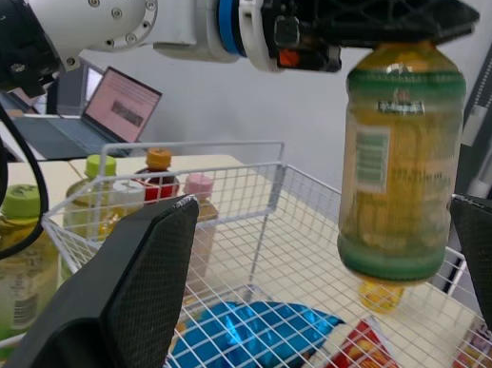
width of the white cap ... 1.2 in.
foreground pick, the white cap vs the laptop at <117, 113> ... The white cap.
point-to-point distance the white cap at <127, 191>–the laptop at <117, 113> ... 34.3 in.
